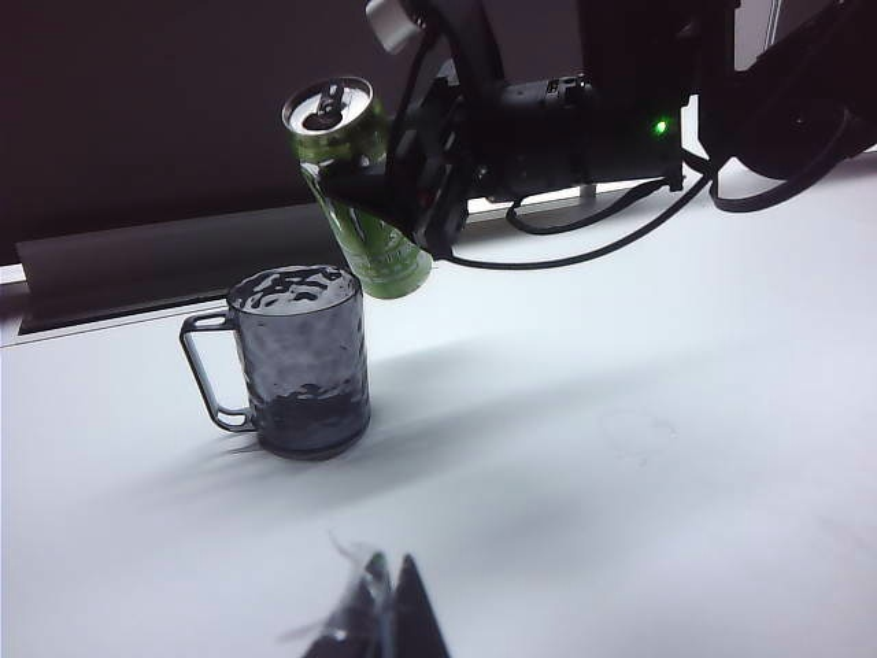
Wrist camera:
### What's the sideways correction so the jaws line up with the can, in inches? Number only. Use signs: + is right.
-2.2

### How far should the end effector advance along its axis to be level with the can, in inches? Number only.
11.5

